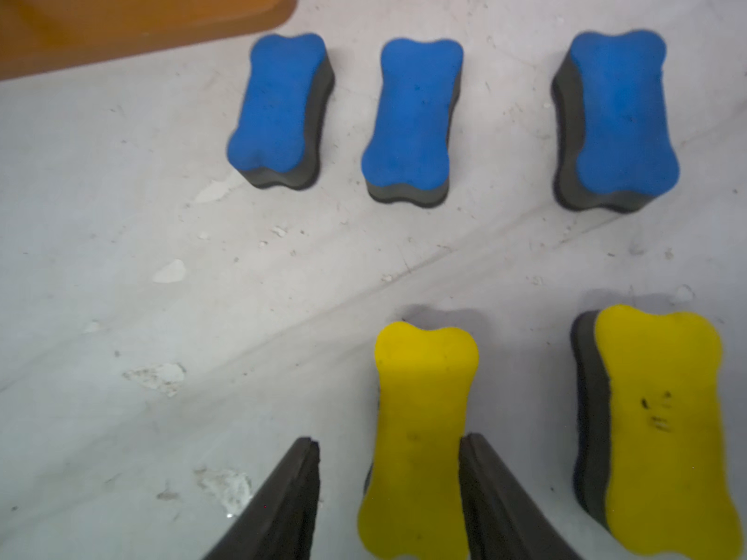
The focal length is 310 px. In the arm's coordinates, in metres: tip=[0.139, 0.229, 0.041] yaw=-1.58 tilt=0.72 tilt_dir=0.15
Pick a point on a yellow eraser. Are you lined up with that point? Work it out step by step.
Yellow eraser: at (426, 362)
Going straight down, the gripper lands at: (393, 442)
Offset right in the picture: about 0.012 m
Offset up in the picture: about 0.025 m
Picture right, in the arm's axes = (cos(yaw), sin(yaw)) = (cos(-1.58), sin(-1.58)) = (-0.009, -1.000)
Picture up, in the arm's axes = (-sin(yaw), cos(yaw)) = (1.000, -0.009)
Move = offset right * picture right + offset up * picture up = 0.012 * (-0.009, -1.000) + 0.025 * (1.000, -0.009) = (0.025, -0.012) m
Goal = tip + move = (0.139, 0.229) + (0.025, -0.012) = (0.164, 0.217) m
Length of the move = sqrt(0.025^2 + (-0.012)^2) = 0.028 m
Lined up (within 0.02 m)? 0.028 >= 0.02, so no
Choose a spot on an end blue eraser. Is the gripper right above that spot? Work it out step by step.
End blue eraser: at (616, 152)
Going straight down, the gripper lands at: (393, 442)
Offset right in the picture: about 0.086 m
Offset up in the picture: about 0.098 m
Picture right, in the arm's axes = (cos(yaw), sin(yaw)) = (cos(-1.58), sin(-1.58)) = (-0.009, -1.000)
Picture up, in the arm's axes = (-sin(yaw), cos(yaw)) = (1.000, -0.009)
Move = offset right * picture right + offset up * picture up = 0.086 * (-0.009, -1.000) + 0.098 * (1.000, -0.009) = (0.097, -0.087) m
Goal = tip + move = (0.139, 0.229) + (0.097, -0.087) = (0.236, 0.142) m
Length of the move = sqrt(0.097^2 + (-0.087)^2) = 0.130 m
Lined up (within 0.02 m)? 0.130 >= 0.02, so no
